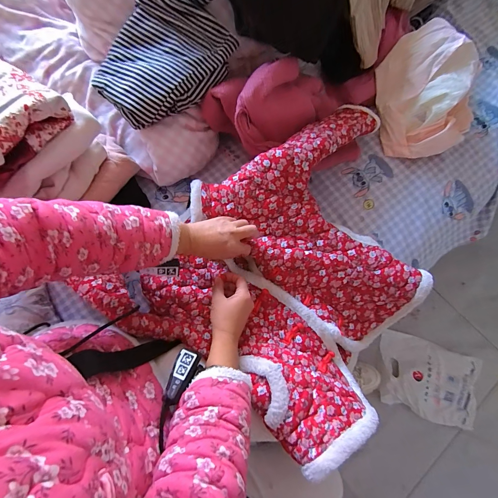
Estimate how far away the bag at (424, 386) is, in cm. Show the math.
Endpoints: (385, 330), (471, 429)
Physical size ≈ 47.9 cm
Apparent size = sqrt((471 - 385)^2 + (429 - 330)^2) = 131 px
Focal length ≈ 280 px
Distance from the camera = focal length * physical size / apparent size = 280 * 47.9 / 131 = 102.4 cm
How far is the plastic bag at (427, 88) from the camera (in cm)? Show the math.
Endpoints: (427, 21), (427, 157)
Physical size ≈ 32.5 cm
Apparent size = 157 - 21 = 136 px
Distance from the camera = focal length * physical size / apparent size = 280 * 32.5 / 136 = 66.9 cm
